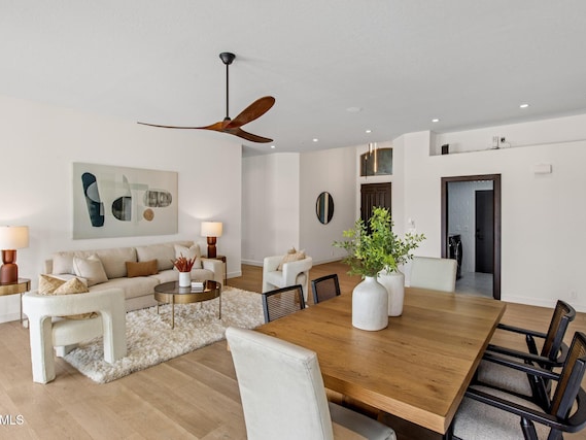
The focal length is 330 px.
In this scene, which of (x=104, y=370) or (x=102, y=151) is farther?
(x=102, y=151)

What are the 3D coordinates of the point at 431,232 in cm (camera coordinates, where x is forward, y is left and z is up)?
(613, -252, -23)

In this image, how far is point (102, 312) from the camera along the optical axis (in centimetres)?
286

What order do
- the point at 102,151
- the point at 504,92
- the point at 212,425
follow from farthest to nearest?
the point at 102,151 > the point at 504,92 > the point at 212,425

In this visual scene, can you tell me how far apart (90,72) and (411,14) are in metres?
3.12

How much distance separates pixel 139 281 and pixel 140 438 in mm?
2697

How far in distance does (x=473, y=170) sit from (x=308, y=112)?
10.0 feet

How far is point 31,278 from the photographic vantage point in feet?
13.7

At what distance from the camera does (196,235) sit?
6.22 m

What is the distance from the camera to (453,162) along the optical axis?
19.4 feet

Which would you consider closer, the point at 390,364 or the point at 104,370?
the point at 390,364

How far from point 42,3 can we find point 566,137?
6.69 metres

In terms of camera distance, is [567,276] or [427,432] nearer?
[427,432]

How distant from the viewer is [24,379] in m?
2.64

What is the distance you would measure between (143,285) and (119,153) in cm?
219

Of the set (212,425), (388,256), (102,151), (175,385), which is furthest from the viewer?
(102,151)

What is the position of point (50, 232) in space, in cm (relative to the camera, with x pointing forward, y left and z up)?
(440, 336, -17)

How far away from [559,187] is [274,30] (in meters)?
4.92

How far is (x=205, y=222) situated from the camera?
6.24 meters

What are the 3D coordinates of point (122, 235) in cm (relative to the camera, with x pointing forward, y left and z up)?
(510, 272, -25)

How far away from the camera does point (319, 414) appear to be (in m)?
1.08

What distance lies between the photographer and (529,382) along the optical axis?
73.7 inches

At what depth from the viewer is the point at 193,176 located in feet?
20.2
